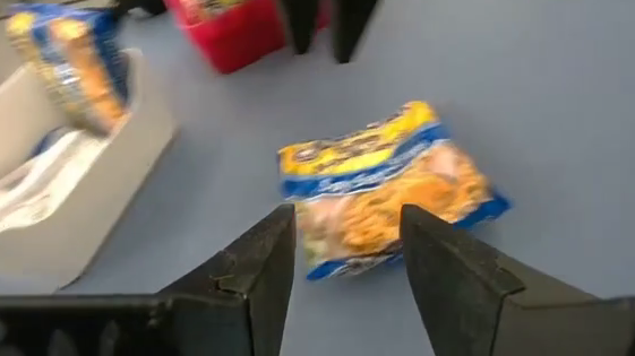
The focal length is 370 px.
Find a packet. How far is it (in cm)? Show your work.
Position in the image: (61, 35)
Opposite edges: (45, 4), (123, 117)
Size in the image = sqrt((123 - 45)**2 + (117 - 4)**2) = 137 px
True size ~ 10.9 cm
Distance from the camera = focal length * true size / size in the image = 370 * 10.9 / 137 = 29.4 cm
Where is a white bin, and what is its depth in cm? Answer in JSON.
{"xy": [42, 253], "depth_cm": 24.8}
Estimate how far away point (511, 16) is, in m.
0.34
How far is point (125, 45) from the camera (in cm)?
49.9
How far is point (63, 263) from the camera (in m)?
0.26
